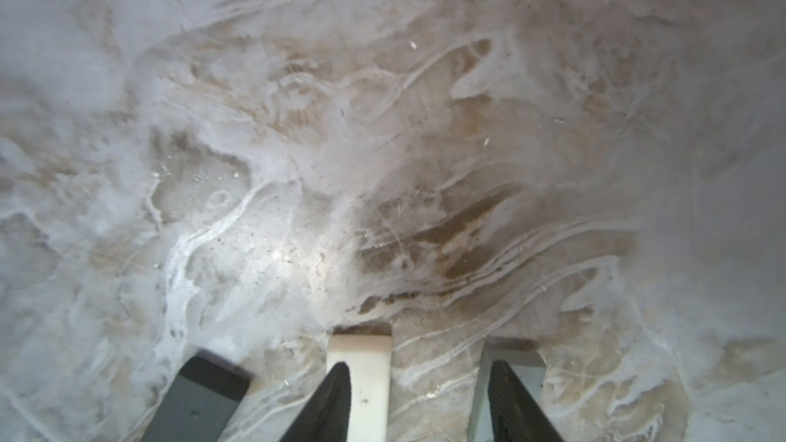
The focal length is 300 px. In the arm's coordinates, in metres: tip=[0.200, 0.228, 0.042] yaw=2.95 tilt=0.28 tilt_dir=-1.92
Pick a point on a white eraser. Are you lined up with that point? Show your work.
White eraser: pixel (370, 386)
Spot straight below the gripper: (420, 325)
Error right in the image: about -0.020 m
Error up in the image: about -0.019 m
Image right, in the arm's axes = (cos(yaw), sin(yaw)) = (cos(2.95), sin(2.95)) = (-0.982, 0.190)
Image up, in the arm's axes = (-sin(yaw), cos(yaw)) = (-0.190, -0.982)
Move = error right * image right + error up * image up = -0.020 * (-0.982, 0.190) + (-0.019) * (-0.190, -0.982) = (0.023, 0.015) m
Target = tip + move = (0.200, 0.228) + (0.023, 0.015) = (0.223, 0.243) m
Length of the move = sqrt(0.023^2 + 0.015^2) = 0.027 m
Lined up (within 0.02 m)? 0.027 >= 0.02, so no
